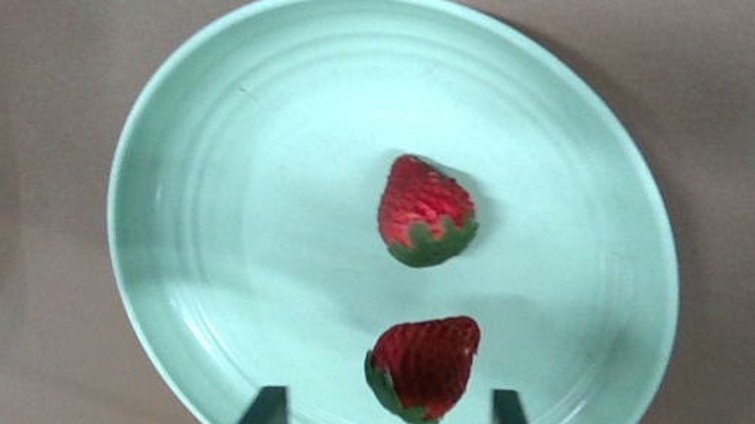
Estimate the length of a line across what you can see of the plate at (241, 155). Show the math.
Physical span ≈ 19.4 cm
Edges: (144, 88), (643, 414)
Apparent span = √((643 - 144)² + (414 - 88)²) = 596 px
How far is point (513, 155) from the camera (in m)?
0.188
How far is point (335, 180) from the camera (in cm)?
20.7
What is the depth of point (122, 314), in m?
0.261
